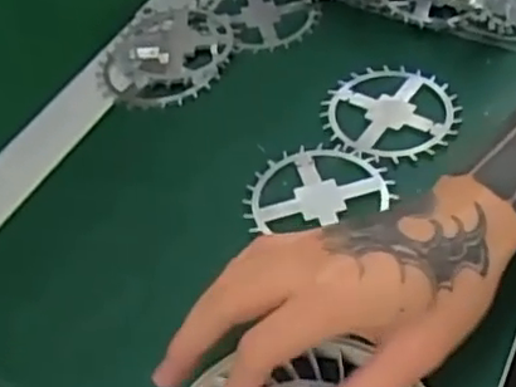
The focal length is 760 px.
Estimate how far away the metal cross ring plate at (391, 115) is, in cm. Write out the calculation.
Edges: (323, 113), (461, 113)
Physical size: about 8.8 cm
Size in pixels = 461 - 323 = 138 px
Distance from the camera = focal length * physical size / size in pixels = 760 * 8.8 / 138 = 48.5 cm
